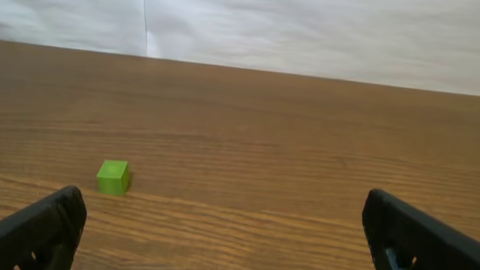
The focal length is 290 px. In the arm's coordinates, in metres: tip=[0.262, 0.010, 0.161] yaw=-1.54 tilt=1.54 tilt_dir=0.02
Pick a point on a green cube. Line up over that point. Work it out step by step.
Green cube: at (113, 177)
Spot straight below the gripper: below the picture
Gap right in the picture ≈ -0.109 m
Gap up in the picture ≈ 0.159 m
Picture right, in the arm's axes = (cos(yaw), sin(yaw)) = (cos(-1.54), sin(-1.54)) = (0.031, -1.000)
Picture up, in the arm's axes = (-sin(yaw), cos(yaw)) = (1.000, 0.031)
Move = gap right × picture right + gap up × picture up = -0.109 × (0.031, -1.000) + 0.159 × (1.000, 0.031) = (0.156, 0.114) m
Goal = tip + move = (0.262, 0.010) + (0.156, 0.114) = (0.418, 0.124) m
Length of the move = √(0.156² + 0.114²) = 0.193 m
Lined up before the move (within 0.02 m)? 0.193 ≥ 0.02, so no
